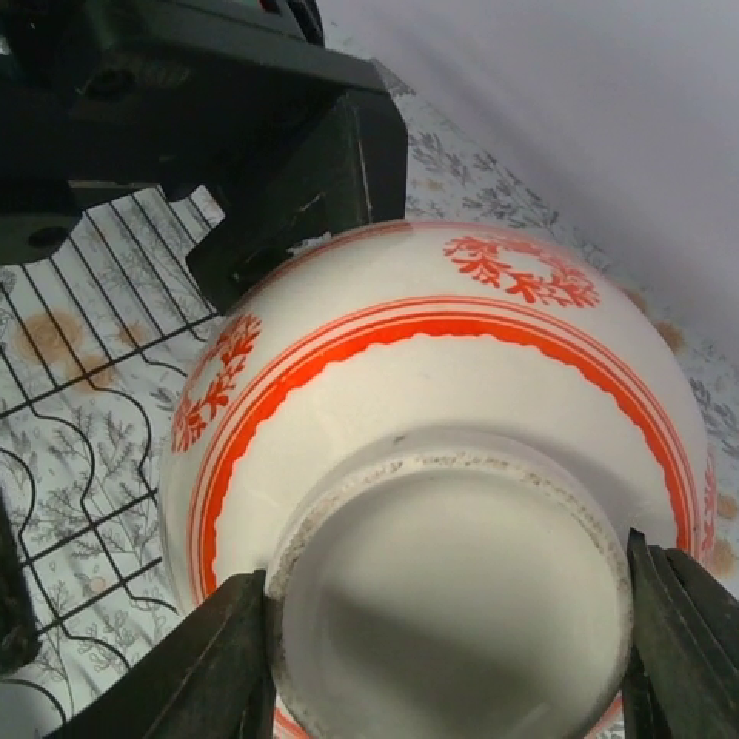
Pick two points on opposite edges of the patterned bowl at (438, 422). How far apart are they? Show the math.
Actual size ≈ 9.4 cm
Edges: (163, 479), (713, 479)
Size in the image = 713 − 163 = 550 px
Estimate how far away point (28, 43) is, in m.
0.105
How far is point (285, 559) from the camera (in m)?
0.083
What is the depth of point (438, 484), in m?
0.084
